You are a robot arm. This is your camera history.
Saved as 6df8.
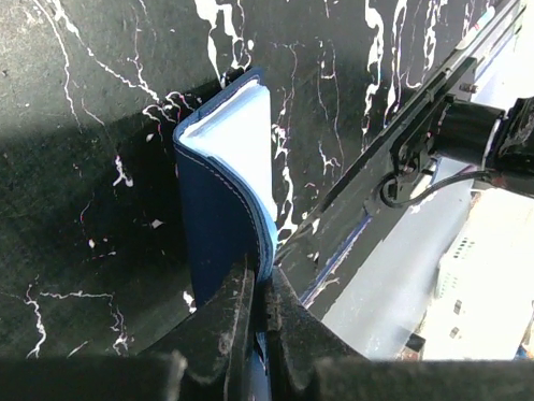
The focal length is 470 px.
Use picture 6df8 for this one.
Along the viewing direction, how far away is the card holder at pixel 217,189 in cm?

About 15.5 cm.

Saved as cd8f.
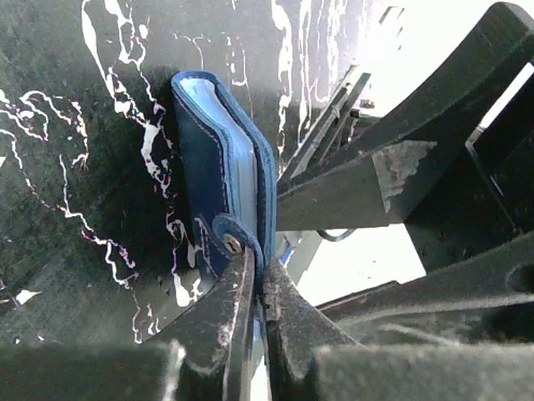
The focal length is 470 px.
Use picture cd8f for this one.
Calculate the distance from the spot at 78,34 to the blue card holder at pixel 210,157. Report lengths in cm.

About 5.7 cm.

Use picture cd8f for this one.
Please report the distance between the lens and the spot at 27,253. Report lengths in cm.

About 13.8 cm.

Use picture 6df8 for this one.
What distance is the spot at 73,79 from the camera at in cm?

About 16.2 cm.

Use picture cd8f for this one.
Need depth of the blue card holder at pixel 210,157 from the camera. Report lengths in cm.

About 16.5 cm.

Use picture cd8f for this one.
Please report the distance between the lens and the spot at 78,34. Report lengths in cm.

About 14.0 cm.

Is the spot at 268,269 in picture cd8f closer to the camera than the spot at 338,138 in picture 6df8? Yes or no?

Yes.

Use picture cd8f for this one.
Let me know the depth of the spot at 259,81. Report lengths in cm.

About 26.7 cm.

